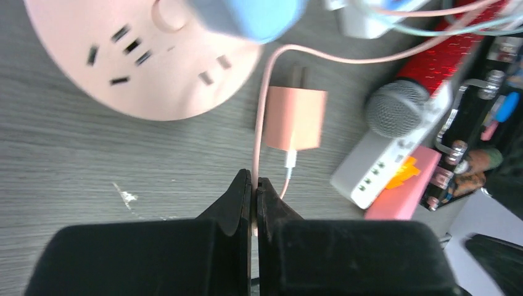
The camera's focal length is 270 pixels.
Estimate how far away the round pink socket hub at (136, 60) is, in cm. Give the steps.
Actual span ≈ 9.3 cm
Edges: (53, 60), (258, 60)
Span in the image = 258 - 53 = 205 px
Depth = focal length * actual span / span in the image = 270 * 9.3 / 205 = 12.2 cm
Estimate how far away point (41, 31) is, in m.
0.096
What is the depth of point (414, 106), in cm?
22.8
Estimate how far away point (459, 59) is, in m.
0.257
